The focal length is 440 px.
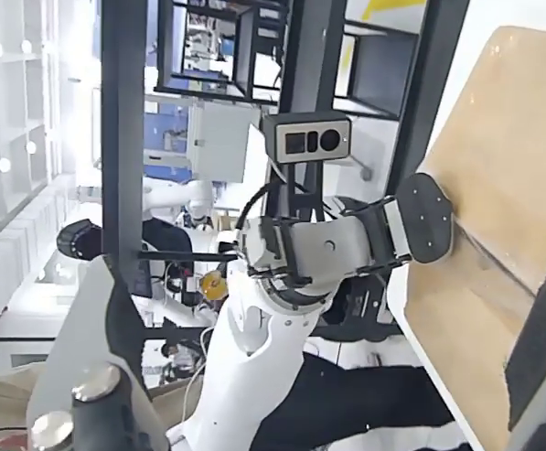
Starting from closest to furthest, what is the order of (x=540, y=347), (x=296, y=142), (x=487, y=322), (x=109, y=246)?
(x=540, y=347), (x=487, y=322), (x=296, y=142), (x=109, y=246)

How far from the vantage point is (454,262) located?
0.979ft

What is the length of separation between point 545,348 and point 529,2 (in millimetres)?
524

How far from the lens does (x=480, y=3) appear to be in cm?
54.5

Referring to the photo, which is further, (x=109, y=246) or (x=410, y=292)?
(x=109, y=246)

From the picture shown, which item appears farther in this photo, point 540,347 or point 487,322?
point 487,322

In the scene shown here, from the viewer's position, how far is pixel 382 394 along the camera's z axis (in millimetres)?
1092

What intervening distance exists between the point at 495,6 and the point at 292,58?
476 mm

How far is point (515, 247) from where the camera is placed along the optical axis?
9.27 inches

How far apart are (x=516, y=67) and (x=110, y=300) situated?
10.01 inches

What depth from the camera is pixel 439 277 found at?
317 millimetres

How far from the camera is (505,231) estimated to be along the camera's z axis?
24.5cm

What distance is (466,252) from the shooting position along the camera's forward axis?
283 millimetres

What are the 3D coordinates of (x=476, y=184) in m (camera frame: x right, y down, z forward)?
(0.131, -0.025, 0.275)

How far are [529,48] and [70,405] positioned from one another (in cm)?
27.3

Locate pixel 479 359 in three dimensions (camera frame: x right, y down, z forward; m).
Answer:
(0.128, 0.087, 0.267)

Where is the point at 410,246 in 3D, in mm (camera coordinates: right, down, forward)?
(89, 17, 290)

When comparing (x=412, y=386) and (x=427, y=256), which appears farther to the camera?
(x=412, y=386)

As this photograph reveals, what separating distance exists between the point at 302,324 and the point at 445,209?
207 mm

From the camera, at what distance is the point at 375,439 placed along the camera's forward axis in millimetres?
1093

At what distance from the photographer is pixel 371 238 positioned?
315 mm

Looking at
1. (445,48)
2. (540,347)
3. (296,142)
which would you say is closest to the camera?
(540,347)
